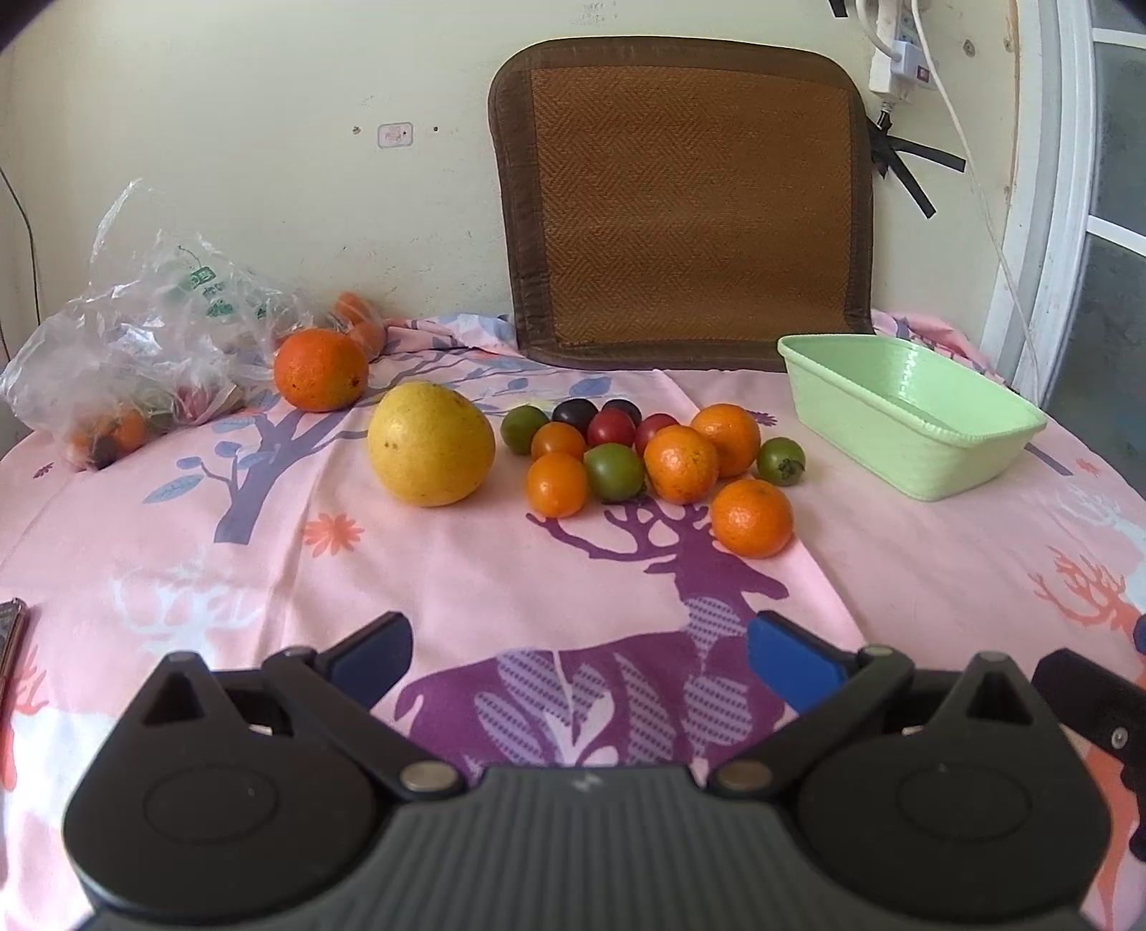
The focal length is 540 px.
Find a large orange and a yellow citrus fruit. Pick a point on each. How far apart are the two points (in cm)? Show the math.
Large orange: at (682, 463), depth ≈ 25.0 cm
Yellow citrus fruit: at (431, 447), depth ≈ 23.1 cm
Gap across the image ≈ 11.5 cm
Depth gap = 25.0 - 23.1 = 1.9 cm
Distance = √(gap across the image² + depth gap²) = √(11.5² + 1.9²) = 11.7 cm
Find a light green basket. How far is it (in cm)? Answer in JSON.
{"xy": [917, 437], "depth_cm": 25.2}
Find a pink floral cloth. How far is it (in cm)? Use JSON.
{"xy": [594, 638], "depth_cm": 19.7}
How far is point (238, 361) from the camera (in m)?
0.368
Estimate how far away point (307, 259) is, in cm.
44.7
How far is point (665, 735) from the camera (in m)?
0.163
